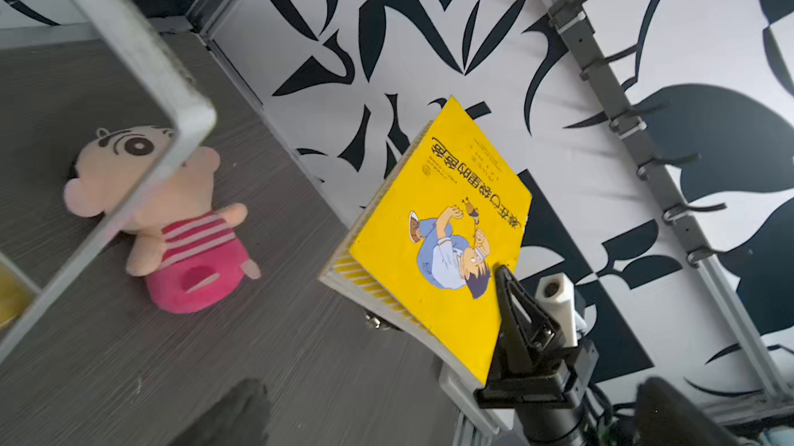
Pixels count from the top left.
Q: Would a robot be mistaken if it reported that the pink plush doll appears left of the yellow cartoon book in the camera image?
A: no
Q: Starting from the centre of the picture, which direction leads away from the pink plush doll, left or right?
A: right
